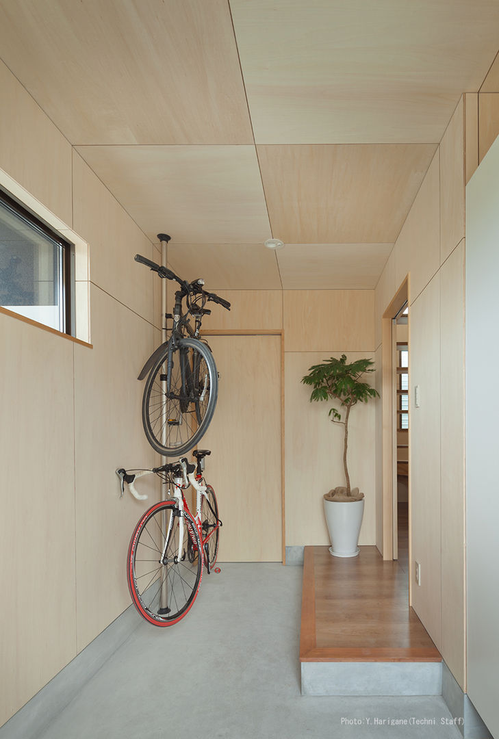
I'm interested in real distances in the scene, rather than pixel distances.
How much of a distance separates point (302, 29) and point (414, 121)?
0.77 metres

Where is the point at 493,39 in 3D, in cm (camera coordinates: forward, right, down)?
(182, 81, -110)

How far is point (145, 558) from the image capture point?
3576 millimetres

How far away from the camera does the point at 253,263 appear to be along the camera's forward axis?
4.37m

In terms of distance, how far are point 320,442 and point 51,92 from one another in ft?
12.1

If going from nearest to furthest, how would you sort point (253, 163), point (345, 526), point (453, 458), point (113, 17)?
point (113, 17) < point (453, 458) < point (253, 163) < point (345, 526)

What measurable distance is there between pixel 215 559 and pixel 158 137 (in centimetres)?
281

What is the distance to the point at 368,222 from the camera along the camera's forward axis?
3.53 m

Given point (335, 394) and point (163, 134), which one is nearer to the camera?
point (163, 134)

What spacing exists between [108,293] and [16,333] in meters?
1.02

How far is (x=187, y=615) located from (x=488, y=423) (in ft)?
8.51

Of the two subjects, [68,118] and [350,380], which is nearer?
[68,118]

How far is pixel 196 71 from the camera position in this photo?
2021 mm

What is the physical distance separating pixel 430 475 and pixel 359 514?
2053mm

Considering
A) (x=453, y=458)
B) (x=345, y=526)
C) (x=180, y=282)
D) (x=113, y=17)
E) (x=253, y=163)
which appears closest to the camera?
(x=113, y=17)

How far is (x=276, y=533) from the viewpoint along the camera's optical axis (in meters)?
5.00

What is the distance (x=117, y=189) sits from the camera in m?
3.04

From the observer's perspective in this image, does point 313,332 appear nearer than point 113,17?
No

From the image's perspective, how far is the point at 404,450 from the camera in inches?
284

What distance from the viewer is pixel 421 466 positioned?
2924 millimetres

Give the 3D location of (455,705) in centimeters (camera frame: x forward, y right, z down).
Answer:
(225, 85, 138)

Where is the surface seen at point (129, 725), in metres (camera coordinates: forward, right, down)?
(2.30, -0.51, 1.51)

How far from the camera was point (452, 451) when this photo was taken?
229 cm
